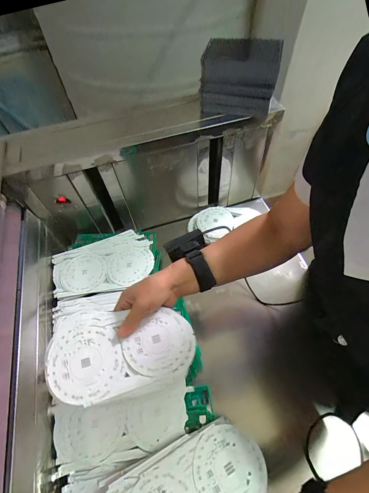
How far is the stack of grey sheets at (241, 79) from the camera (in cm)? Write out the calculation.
Edges: (200, 79), (277, 79)
True span ≈ 15.7 cm
Span in pixels = 277 − 200 = 77 px
Focal length ≈ 250 px
Depth = focal length × true span / span in pixels = 250 × 15.7 / 77 = 51.0 cm
